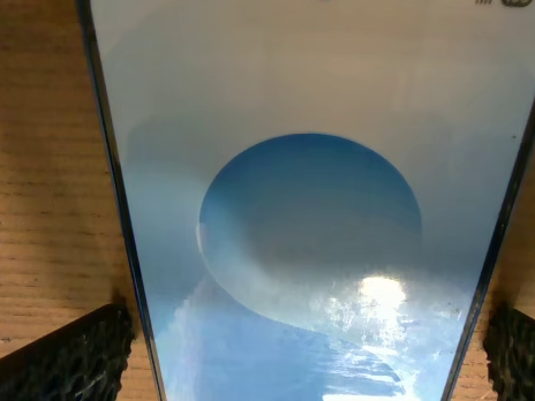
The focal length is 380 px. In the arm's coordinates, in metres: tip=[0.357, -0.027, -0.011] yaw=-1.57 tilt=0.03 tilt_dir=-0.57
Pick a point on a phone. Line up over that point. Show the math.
Phone: pixel (322, 111)
Where the gripper would land: (306, 326)
Gap right in the image: about 0.002 m
Gap up in the image: about 0.057 m
Image right, in the arm's axes = (cos(yaw), sin(yaw)) = (cos(-1.57), sin(-1.57)) = (0.001, -1.000)
Image up, in the arm's axes = (-sin(yaw), cos(yaw)) = (1.000, 0.001)
Move = gap right * image right + gap up * image up = 0.002 * (0.001, -1.000) + 0.057 * (1.000, 0.001) = (0.057, -0.002) m
New position = tip + move = (0.357, -0.027) + (0.057, -0.002) = (0.414, -0.029) m
Distance to move = sqrt(0.057^2 + (-0.002)^2) = 0.057 m
Lined up before moving (within 0.02 m)? 0.057 >= 0.02, so no
